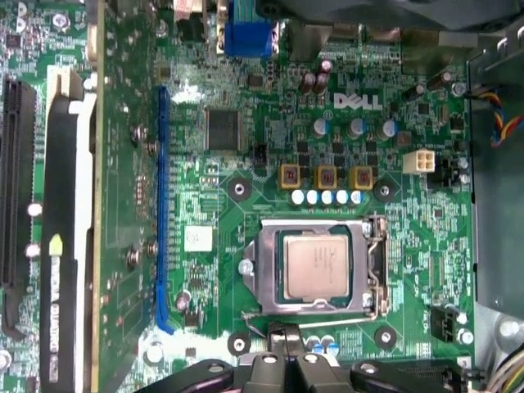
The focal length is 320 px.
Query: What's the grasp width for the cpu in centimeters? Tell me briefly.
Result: Best guess: 3.1 centimetres.
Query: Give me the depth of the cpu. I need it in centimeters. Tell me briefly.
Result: Roughly 15.6 centimetres from the viewpoint.
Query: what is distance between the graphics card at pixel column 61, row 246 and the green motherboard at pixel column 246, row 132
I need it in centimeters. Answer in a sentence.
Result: My estimate is 10.1 centimetres.
